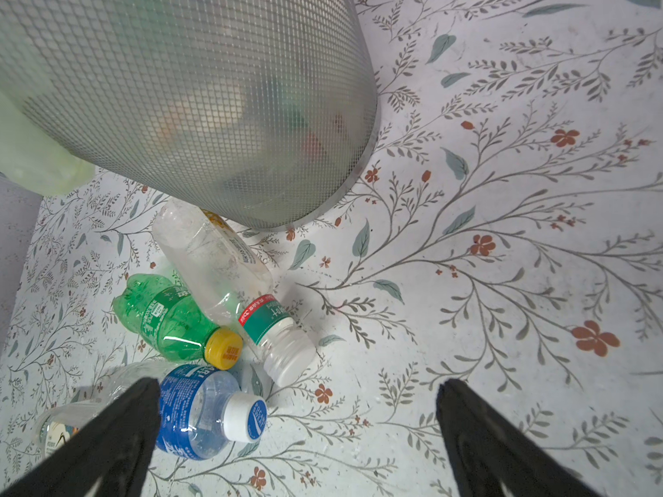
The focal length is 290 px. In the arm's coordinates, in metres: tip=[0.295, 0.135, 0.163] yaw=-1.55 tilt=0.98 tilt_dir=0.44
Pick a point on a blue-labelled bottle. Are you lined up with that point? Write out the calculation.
Blue-labelled bottle: at (203, 413)
Where the gripper would land if lowered vertically: (406, 374)
Error right in the picture ≈ -0.145 m
Error up in the picture ≈ -0.026 m
Picture right, in the arm's axes = (cos(yaw), sin(yaw)) = (cos(-1.55), sin(-1.55)) = (0.021, -1.000)
Picture up, in the arm's axes = (-sin(yaw), cos(yaw)) = (1.000, 0.021)
Move = error right × picture right + error up × picture up = -0.145 × (0.021, -1.000) + (-0.026) × (1.000, 0.021) = (-0.029, 0.144) m
Goal = tip + move = (0.295, 0.135) + (-0.029, 0.144) = (0.266, 0.279) m
Length of the move = √((-0.029)² + 0.144²) = 0.147 m
Lined up (within 0.02 m)? 0.147 ≥ 0.02, so no
